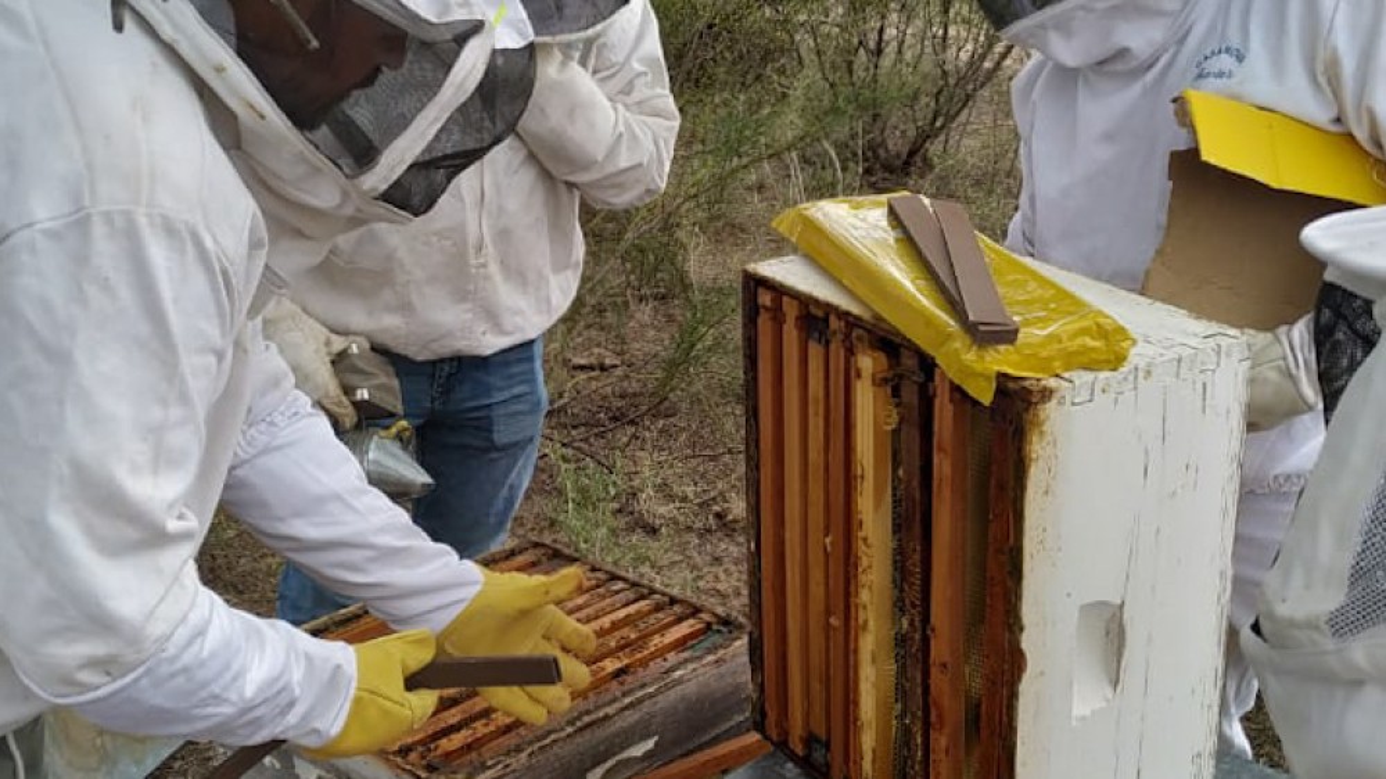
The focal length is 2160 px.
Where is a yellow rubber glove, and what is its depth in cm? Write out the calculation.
Location: (524, 634)
Edges: (484, 570), (566, 710)
Span in the image = √((566 - 484)² + (710 - 570)²) = 162 px
Real span ≈ 17.9 cm
Depth = focal length · real span / span in the image = 2160 · 17.9 / 162 = 238.7 cm
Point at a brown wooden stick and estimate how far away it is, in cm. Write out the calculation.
Location: (957, 265)
Edges: (911, 194), (1005, 343)
Span in the image = √((1005 - 911)² + (343 - 194)²) = 176 px
Real span ≈ 15.7 cm
Depth = focal length · real span / span in the image = 2160 · 15.7 / 176 = 192.7 cm
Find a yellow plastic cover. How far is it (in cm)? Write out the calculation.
Location: (930, 315)
Edges: (775, 221), (1116, 368)
Span in the image = √((1116 - 775)² + (368 - 221)²) = 371 px
Real span ≈ 32.7 cm
Depth = focal length · real span / span in the image = 2160 · 32.7 / 371 = 190.4 cm
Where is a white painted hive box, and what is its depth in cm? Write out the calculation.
Location: (986, 545)
Edges: (749, 453), (1223, 636)
Span in the image = √((1223 - 749)² + (636 - 453)²) = 508 px
Real span ≈ 45.4 cm
Depth = focal length · real span / span in the image = 2160 · 45.4 / 508 = 193.0 cm
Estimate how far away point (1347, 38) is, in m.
2.415
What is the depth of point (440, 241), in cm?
283.0
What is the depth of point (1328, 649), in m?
1.778
